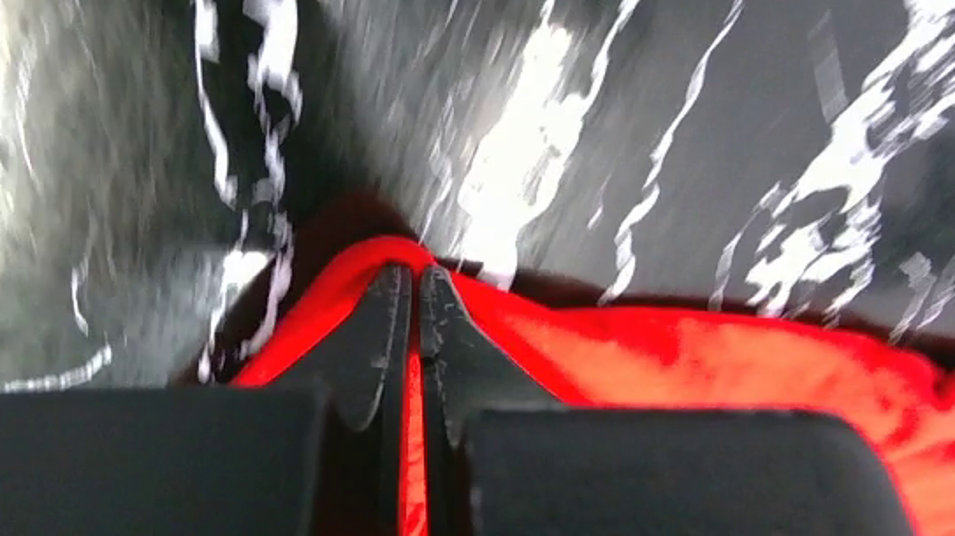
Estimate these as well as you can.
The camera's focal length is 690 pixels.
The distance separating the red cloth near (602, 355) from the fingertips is 6.0 centimeters.
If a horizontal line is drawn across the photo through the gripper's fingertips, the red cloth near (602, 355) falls below it.
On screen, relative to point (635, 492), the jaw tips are higher.
